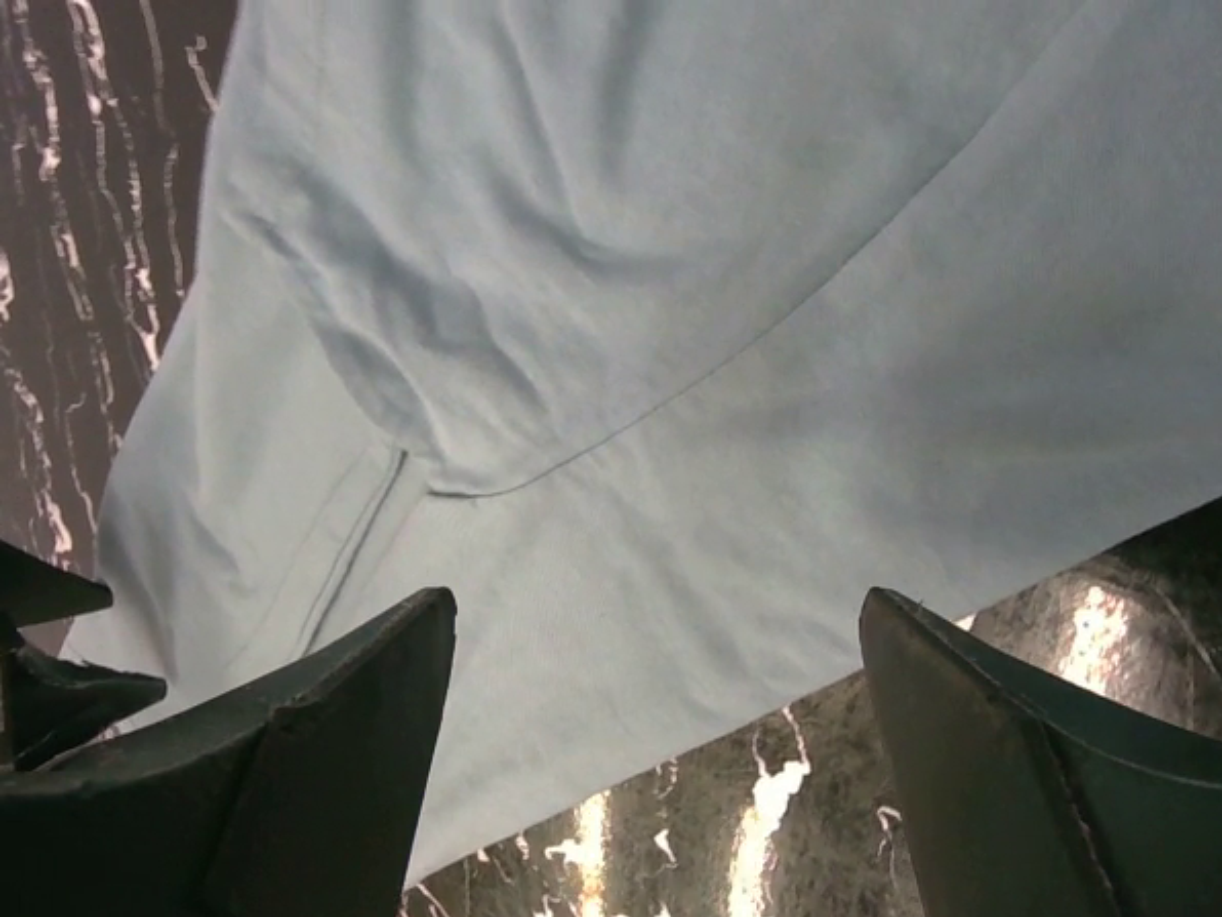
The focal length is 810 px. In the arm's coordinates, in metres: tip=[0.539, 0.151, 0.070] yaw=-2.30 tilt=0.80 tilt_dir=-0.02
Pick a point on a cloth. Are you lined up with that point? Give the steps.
Cloth: pixel (653, 327)
Where the gripper would land if lowered straight down: (791, 521)
Gap right in the image ≈ -0.039 m
Gap up in the image ≈ 0.045 m
Image right, in the arm's axes = (cos(yaw), sin(yaw)) = (cos(-2.30), sin(-2.30)) = (-0.666, -0.746)
Image up, in the arm's axes = (-sin(yaw), cos(yaw)) = (0.746, -0.666)
Move = gap right · image right + gap up · image up = -0.039 · (-0.666, -0.746) + 0.045 · (0.746, -0.666) = (0.060, -0.001) m
Target = tip + move = (0.539, 0.151) + (0.060, -0.001) = (0.599, 0.150) m
Distance to move = √(0.060² + (-0.001)²) = 0.060 m
Lined up (within 0.02 m)? 0.060 ≥ 0.02, so no
